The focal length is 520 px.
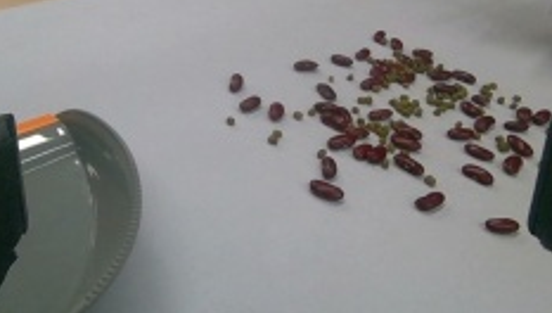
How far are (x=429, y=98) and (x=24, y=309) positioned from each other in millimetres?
260

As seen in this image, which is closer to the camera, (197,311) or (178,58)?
(197,311)

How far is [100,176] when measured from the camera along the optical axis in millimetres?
234

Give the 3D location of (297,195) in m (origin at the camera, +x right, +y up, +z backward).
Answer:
(0.010, -0.018, -0.252)

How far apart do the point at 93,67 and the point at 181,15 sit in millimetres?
106

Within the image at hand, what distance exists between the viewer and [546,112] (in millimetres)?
335

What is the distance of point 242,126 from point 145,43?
12.0cm

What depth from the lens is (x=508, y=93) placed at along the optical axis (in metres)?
0.358

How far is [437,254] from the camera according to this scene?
232mm

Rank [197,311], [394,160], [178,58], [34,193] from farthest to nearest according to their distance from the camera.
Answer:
1. [178,58]
2. [394,160]
3. [34,193]
4. [197,311]

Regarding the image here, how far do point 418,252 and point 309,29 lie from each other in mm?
229

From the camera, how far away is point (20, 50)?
1.091 feet

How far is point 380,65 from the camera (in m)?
0.368

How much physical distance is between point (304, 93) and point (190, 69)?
77mm

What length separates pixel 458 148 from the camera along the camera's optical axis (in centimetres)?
30.0

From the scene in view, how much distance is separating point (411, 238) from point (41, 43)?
273 millimetres

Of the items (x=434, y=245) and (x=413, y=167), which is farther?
(x=413, y=167)

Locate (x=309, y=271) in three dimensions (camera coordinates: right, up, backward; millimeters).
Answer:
(13, -46, -215)

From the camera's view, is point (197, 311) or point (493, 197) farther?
point (493, 197)

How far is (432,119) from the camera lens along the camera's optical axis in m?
0.322

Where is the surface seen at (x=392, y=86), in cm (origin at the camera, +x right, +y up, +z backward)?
(7.6, 4.7, -35.0)

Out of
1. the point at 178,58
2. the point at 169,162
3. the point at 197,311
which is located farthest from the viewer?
the point at 178,58

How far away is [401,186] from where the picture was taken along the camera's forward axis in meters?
0.267
